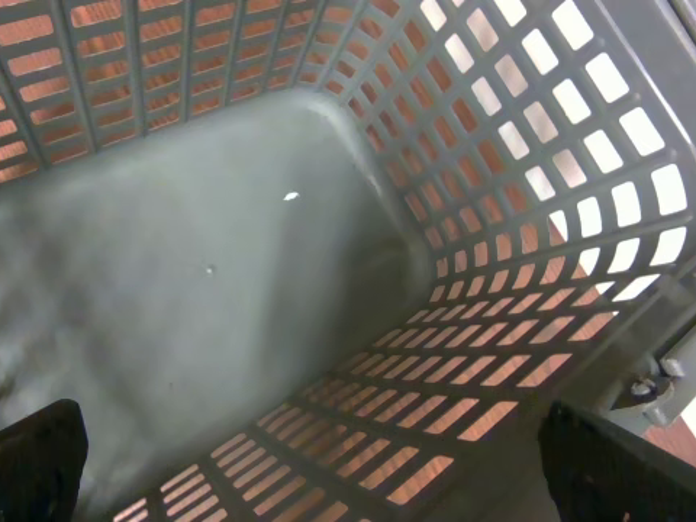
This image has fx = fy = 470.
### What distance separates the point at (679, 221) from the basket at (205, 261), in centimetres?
It comes to 29.1 centimetres.

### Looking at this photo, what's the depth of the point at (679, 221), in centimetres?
Its depth is about 25.0 centimetres.

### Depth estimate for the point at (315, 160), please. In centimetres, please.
Depth: 40.2 centimetres.

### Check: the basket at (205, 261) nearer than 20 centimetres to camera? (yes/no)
no

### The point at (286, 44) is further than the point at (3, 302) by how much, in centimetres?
I'd say 4.9 centimetres.

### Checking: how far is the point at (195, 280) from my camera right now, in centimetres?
It's roughly 34.1 centimetres from the lens.

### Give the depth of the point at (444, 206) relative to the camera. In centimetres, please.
Estimated at 38.2 centimetres.

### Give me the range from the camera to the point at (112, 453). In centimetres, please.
It's roughly 29.4 centimetres from the lens.

